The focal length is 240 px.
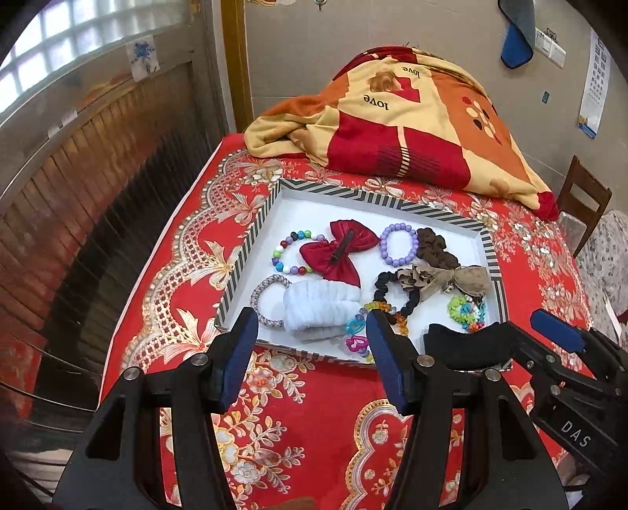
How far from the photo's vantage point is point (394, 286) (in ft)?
0.919

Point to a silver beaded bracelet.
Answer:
(260, 298)

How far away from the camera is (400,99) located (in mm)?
410

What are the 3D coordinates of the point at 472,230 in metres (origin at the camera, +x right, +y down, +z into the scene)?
(0.255, -0.043, 0.320)

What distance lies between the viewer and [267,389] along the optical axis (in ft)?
0.696

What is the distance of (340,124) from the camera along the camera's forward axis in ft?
1.324

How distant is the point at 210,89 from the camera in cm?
50.4

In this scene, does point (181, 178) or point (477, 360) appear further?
point (181, 178)

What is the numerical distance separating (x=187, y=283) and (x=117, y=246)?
0.665ft

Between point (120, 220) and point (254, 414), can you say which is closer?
point (254, 414)

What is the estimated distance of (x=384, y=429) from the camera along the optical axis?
18.8 cm

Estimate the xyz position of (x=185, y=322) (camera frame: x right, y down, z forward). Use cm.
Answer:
(-14.5, 7.6, 24.7)

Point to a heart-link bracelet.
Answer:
[355, 334]

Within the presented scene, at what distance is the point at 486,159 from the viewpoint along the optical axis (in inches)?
15.11

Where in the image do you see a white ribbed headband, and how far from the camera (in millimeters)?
[318, 304], 217 millimeters

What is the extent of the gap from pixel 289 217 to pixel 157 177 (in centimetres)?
32.0

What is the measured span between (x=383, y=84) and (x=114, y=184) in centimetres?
59.5

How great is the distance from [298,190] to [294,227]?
2.39 inches

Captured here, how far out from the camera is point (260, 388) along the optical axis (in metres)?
0.212

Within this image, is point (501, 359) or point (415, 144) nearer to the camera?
point (501, 359)
